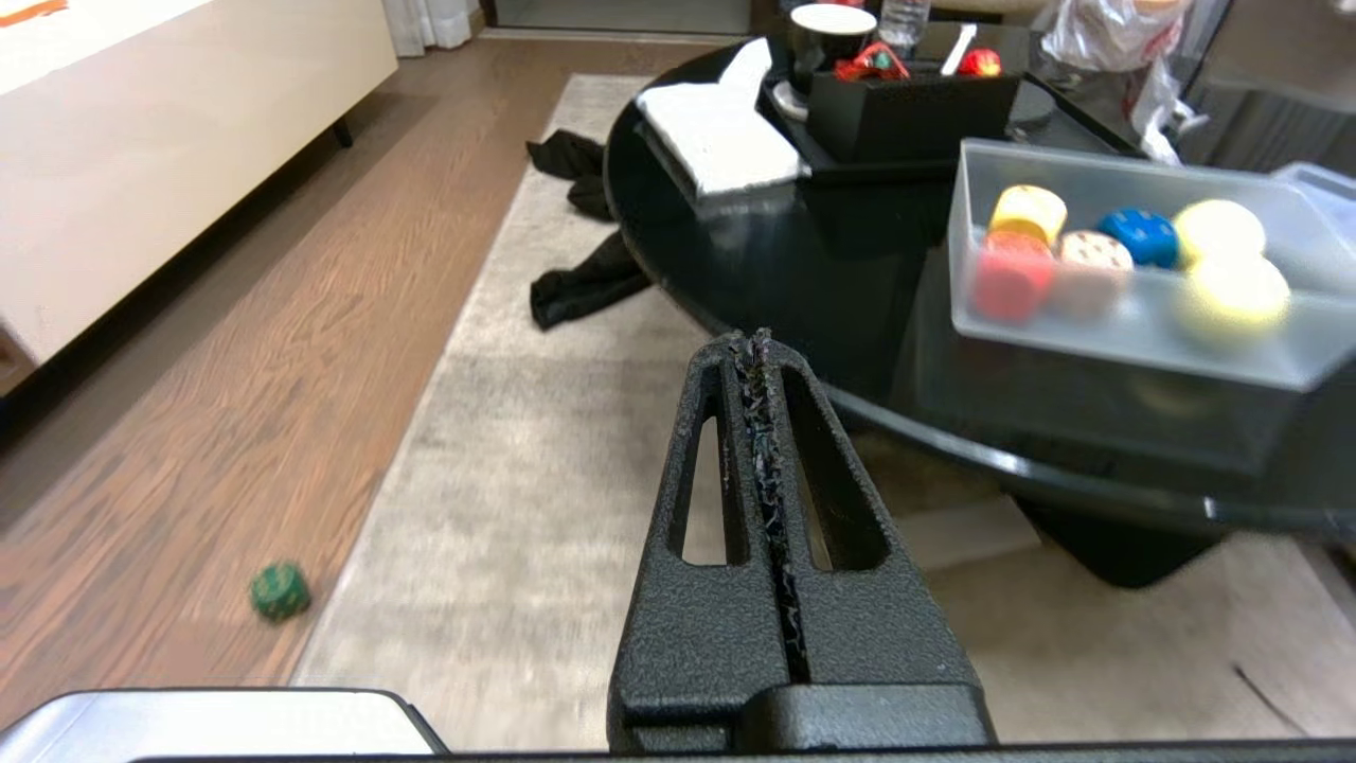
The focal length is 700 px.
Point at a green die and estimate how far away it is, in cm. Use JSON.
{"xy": [281, 589], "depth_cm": 75.8}
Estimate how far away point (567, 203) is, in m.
1.471
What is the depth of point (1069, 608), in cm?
78.9
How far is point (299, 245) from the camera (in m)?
1.346
